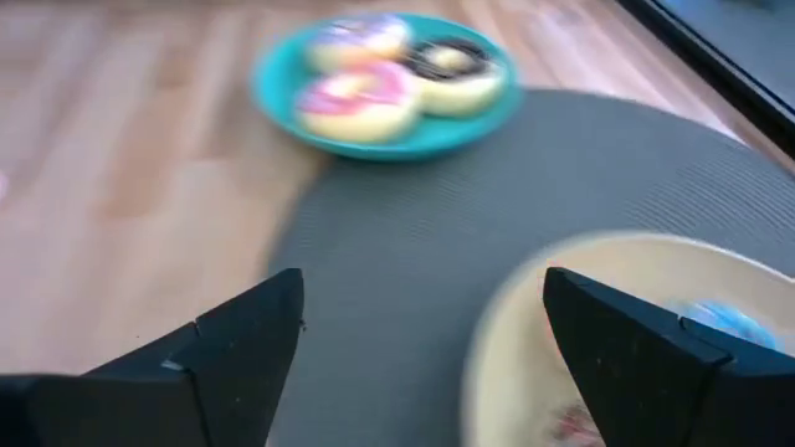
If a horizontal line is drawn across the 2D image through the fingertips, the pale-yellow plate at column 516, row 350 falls below it.
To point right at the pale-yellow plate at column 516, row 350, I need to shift 4.5 cm right and 6.5 cm down.
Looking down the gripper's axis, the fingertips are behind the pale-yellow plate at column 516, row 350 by 5.7 cm.
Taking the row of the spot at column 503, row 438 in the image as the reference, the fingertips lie above it.
